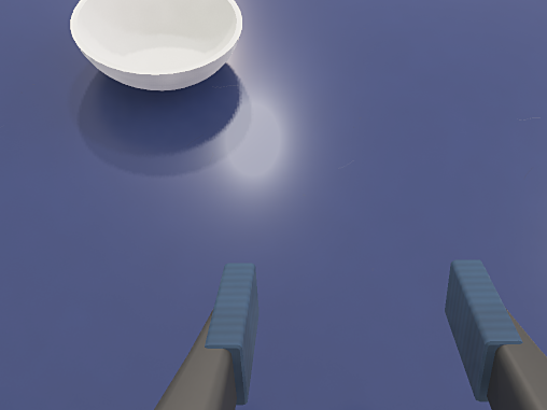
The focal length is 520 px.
In the wrist-mounted camera's picture, how far above or below the tool's aim does the bowl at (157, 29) appear?
A: 3 cm up B: 3 cm down
A
In the wrist-mounted camera's picture, how far above or below the tool's aim does the point at (375, 300) appear?
A: 6 cm down B: 6 cm up
A
In the wrist-mounted camera's picture, how far above or below the tool's aim does the point at (546, 309) appear?
A: 6 cm up B: 6 cm down
B
Teleop question: on the wrist feed, do I drive up or down to aim at the point at (516, 54)?
A: up B: down
A
How far is the bowl beyond where the jaws currently end, along the gripper axis?
A: 20 cm B: 10 cm C: 14 cm D: 7 cm
A
Which way is the bowl, left or right of the gripper jaws?
A: left B: right
A
Compared with the jaws, is the point at (546, 309) on the left or the right?
A: right B: left
A
right of the claw: the point at (375, 300)?
A: Yes B: No
A
